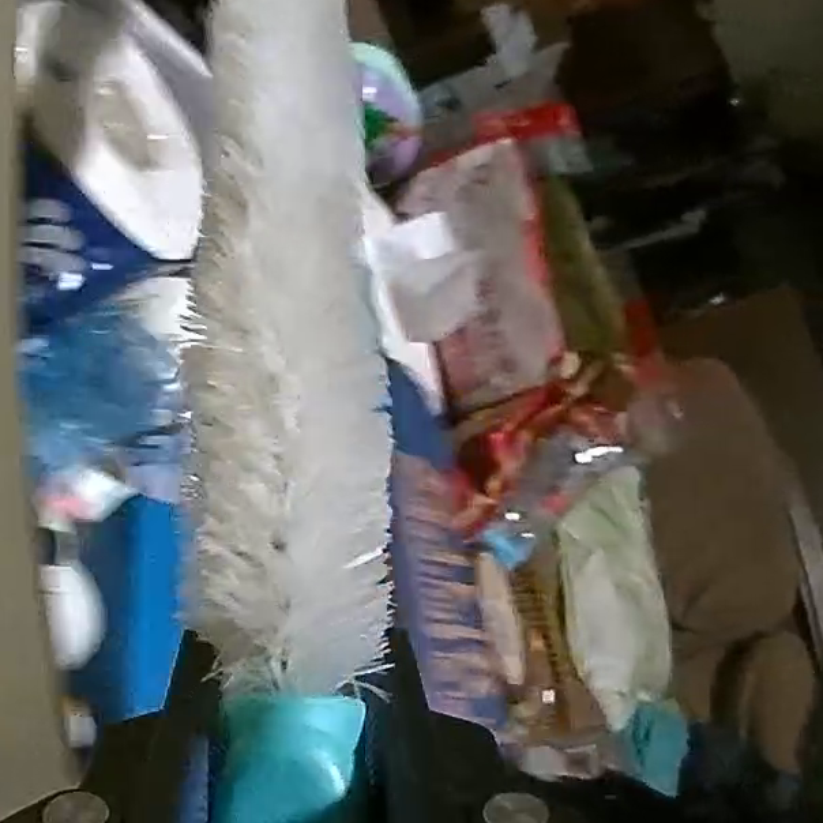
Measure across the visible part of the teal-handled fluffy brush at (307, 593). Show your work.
Physical size ≈ 2.7 cm
Edges: (189, 595), (388, 593)
Apparent size = √((388 - 189)² + (595 - 593)²) = 199 px
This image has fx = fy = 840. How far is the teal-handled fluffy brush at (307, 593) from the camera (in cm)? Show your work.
Distance = focal length × physical size / apparent size = 840 × 2.7 / 199 = 11.4 cm
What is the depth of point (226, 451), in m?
0.117
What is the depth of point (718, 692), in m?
1.525
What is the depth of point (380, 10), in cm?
138.8
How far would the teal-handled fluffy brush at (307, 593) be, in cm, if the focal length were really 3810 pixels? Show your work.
Distance = focal length × physical size / apparent size = 3810 × 2.7 / 199 = 51.7 cm
